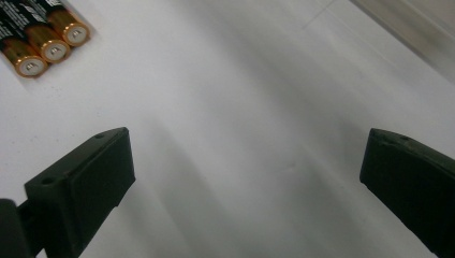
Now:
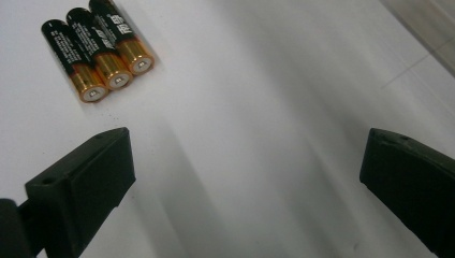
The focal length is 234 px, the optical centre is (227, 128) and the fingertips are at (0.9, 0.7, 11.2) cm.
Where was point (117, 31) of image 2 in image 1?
[46, 4]
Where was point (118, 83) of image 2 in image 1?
[55, 54]
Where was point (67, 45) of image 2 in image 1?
out of view
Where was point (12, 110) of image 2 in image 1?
out of view
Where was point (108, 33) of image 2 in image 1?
[38, 8]
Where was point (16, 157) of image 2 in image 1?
out of view
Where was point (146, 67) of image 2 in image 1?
[82, 37]
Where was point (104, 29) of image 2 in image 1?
[33, 5]
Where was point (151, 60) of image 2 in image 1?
[86, 30]
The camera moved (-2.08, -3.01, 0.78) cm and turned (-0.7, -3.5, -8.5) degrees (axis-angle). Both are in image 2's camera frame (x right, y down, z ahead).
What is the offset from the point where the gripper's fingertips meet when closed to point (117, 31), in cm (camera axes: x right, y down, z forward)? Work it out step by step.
In image 1: (46, 4)
Lens distortion: small
Corrected for the turn = (46, 4) rotated by (0.7, 3.5, 8.5) degrees = (86, -18)
Shift in y = -18 - 31 = -49 px
Pixels from centre = -18 - 128 = -146 px
Depth = (focal length * move down - pixels from centre * move ahead) / shift = (234 * (-3.01) - (-146) * 0.78) / (-49) = (-704.34 - (-113.88)) / (-49) = -590.46 / (-49) = 12.1 cm
Right of the camera = (x - centre x) * depth / focal length = (117 - 227) * 12.1 / 234 = -5.7 cm
Down from the camera = (y - centre y) * depth / focal length = (31 - 128) * 12.1 / 234 = -5.0 cm
Offset = (right, down, depth) - fingertips = (-5.7, -5.0, 12.1) - (0.9, 0.7, 11.2) = (-6.6, -5.7, 0.9) cm
Is that point where the fingertips would close? no
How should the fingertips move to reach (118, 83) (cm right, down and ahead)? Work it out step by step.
In image 1: (55, 54)
Lens distortion: small
Corrected for the turn = (55, 54) rotated by (0.7, 3.5, 8.5) degrees = (88, 31)
Shift in y = 31 - 83 = -52 px
Pixels from centre = 31 - 128 = -97 px
Depth = (focal length * move down - pixels from centre * move ahead) / shift = (234 * (-3.01) - (-97) * 0.78) / (-52) = (-704.34 - (-75.66)) / (-52) = -628.68 / (-52) = 12.1 cm
Right of the camera = (x - centre x) * depth / focal length = (118 - 227) * 12.1 / 234 = -5.6 cm
Down from the camera = (y - centre y) * depth / focal length = (83 - 128) * 12.1 / 234 = -2.3 cm
Offset = (right, down, depth) - fingertips = (-5.6, -2.3, 12.1) - (0.9, 0.7, 11.2) = (-6.5, -3.0, 0.9) cm
Is that point where the fingertips would close? no
